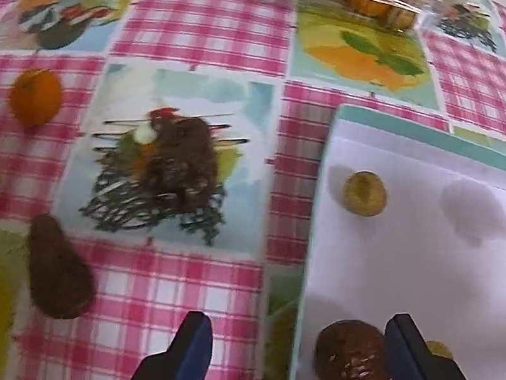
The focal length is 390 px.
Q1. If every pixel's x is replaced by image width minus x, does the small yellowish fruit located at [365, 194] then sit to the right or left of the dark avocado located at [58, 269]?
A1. Left.

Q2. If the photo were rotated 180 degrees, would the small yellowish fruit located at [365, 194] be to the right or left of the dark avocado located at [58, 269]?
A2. Left.

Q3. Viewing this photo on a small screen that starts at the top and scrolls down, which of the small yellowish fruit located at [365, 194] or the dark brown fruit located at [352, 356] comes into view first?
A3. The small yellowish fruit.

